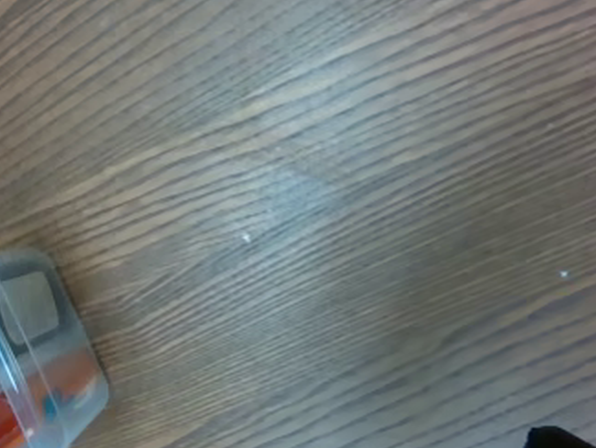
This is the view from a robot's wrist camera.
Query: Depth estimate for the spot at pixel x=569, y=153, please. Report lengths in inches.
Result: 12.8in
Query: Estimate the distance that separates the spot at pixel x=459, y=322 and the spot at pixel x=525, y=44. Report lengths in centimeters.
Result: 14.9cm
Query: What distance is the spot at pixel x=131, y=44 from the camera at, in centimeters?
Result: 34.4cm
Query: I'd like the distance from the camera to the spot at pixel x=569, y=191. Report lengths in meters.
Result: 0.327m
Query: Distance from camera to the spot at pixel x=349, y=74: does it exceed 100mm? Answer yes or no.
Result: yes
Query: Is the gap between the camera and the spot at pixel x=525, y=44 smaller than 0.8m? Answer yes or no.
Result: yes
